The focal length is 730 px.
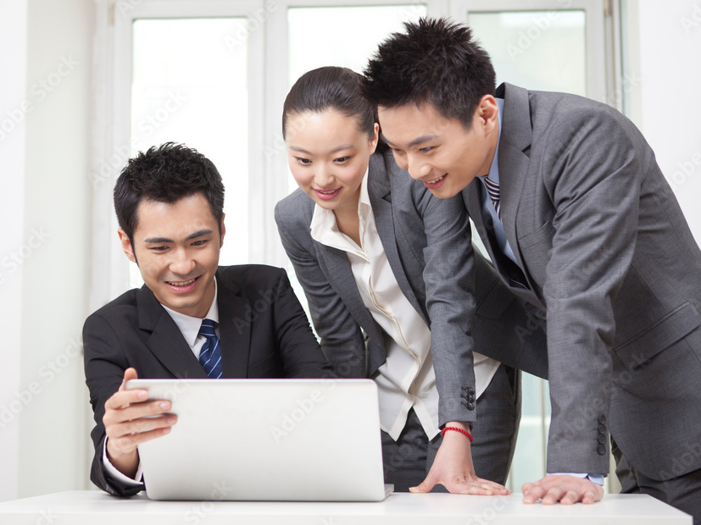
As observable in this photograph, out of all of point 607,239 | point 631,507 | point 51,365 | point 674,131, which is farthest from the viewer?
point 51,365

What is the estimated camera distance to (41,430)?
2.98m

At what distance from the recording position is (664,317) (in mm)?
1308

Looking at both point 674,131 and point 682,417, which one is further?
point 674,131

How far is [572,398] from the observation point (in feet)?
3.63

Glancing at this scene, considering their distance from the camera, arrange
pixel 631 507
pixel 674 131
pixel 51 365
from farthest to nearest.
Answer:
1. pixel 51 365
2. pixel 674 131
3. pixel 631 507

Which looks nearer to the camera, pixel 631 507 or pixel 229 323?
pixel 631 507

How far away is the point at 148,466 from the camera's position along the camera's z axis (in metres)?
1.11

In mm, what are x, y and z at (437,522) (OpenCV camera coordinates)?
(111, 331, 926)

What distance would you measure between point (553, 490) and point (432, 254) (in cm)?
67

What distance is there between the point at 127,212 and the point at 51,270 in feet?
5.24

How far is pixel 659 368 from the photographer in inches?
52.7

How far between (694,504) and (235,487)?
89cm

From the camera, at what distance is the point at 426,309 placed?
1673mm

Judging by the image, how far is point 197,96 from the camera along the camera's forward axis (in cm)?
348

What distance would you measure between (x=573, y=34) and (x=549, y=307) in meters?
2.54

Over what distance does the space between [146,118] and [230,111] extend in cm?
40

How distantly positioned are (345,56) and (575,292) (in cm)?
251

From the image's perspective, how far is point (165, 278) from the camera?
1.64 metres

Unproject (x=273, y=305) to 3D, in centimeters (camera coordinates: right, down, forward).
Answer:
(-19, 11, 181)

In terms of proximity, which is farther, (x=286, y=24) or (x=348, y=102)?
(x=286, y=24)

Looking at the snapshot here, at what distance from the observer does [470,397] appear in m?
1.49

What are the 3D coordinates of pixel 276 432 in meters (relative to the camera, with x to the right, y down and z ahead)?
(-0.10, 0.24, 1.03)
